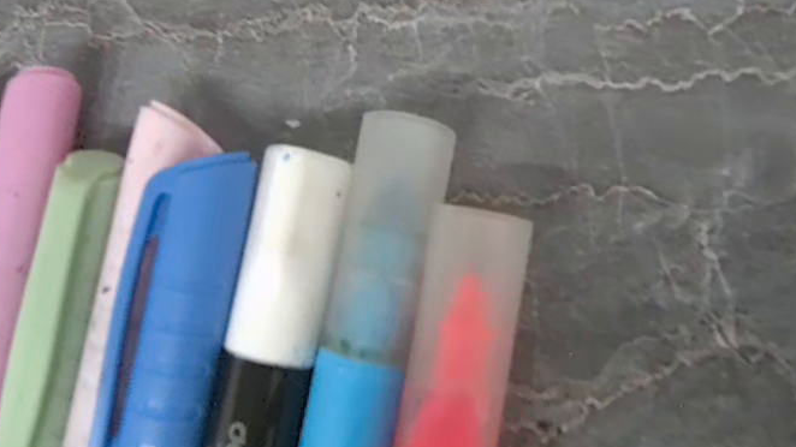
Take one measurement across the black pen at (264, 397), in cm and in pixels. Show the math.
Physical span ≈ 1.4 cm
Endpoints: (216, 387), (305, 406)
Span in pixels = √((305 - 216)² + (406 - 387)²) = 91 px
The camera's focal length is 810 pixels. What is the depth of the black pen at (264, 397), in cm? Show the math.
Distance from the camera = focal length · physical span / span in pixels = 810 · 1.4 / 91 = 12.5 cm
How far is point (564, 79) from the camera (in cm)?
13.7
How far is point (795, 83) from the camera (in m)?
0.128
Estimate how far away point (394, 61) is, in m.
0.145
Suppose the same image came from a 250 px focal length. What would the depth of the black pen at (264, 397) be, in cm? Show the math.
Distance from the camera = focal length · physical span / span in pixels = 250 · 1.4 / 91 = 3.8 cm
